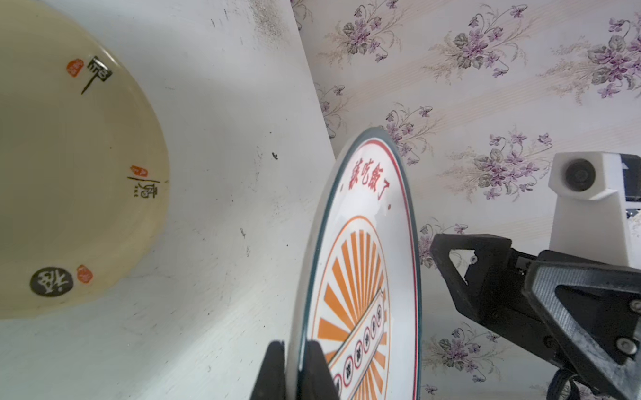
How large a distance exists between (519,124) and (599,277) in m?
0.507

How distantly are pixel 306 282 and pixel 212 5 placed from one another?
359 millimetres

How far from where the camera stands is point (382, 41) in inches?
25.20

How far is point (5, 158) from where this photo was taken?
0.143 m

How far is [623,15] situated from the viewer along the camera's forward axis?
0.532 meters

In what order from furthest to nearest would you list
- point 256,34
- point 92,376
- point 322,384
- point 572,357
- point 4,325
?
point 256,34, point 572,357, point 92,376, point 4,325, point 322,384

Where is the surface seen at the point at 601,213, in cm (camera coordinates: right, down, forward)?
(17.8, 0.7, 22.0)

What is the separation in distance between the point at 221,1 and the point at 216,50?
3.12 inches

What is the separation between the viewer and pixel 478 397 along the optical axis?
2.443 ft

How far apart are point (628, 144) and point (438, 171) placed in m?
0.294

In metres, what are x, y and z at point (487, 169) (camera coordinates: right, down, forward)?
(0.320, -0.057, 0.642)

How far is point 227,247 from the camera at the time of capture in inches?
11.06

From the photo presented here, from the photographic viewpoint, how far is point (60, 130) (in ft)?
0.545

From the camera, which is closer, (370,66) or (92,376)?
(92,376)

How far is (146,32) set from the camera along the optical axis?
245 millimetres

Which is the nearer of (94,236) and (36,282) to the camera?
(36,282)

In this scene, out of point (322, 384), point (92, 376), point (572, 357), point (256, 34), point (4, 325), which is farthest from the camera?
point (256, 34)

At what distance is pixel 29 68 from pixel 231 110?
185 mm

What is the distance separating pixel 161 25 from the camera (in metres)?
0.262

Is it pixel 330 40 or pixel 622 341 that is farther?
pixel 330 40

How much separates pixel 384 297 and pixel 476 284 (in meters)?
0.108

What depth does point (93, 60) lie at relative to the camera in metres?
0.185

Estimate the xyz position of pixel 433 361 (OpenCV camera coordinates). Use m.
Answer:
(0.247, 0.332, 0.757)
